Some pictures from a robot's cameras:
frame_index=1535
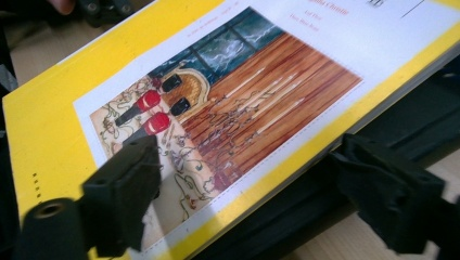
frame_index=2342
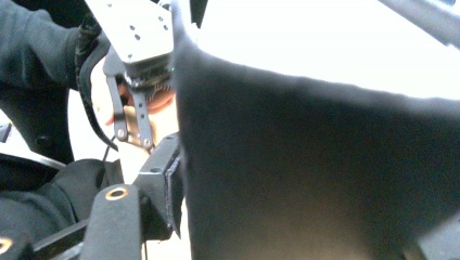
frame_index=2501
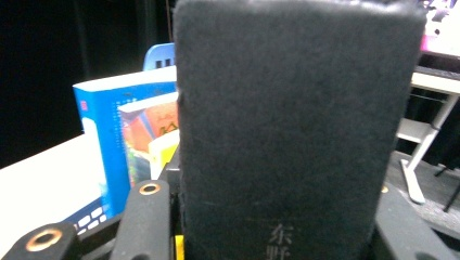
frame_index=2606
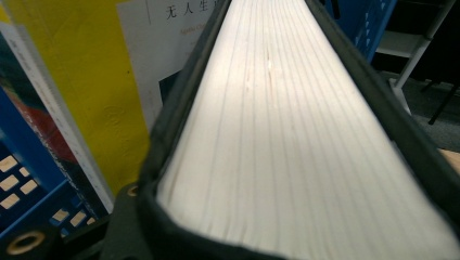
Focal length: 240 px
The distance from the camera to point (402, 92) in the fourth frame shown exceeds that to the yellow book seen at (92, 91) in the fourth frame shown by 1.508 m.
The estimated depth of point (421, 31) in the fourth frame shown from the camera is 1.549 m.
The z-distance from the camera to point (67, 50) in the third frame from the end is 0.275 m.
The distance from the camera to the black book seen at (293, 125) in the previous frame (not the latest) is 0.050 m.
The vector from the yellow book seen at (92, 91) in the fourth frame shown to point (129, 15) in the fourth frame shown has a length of 0.041 m.
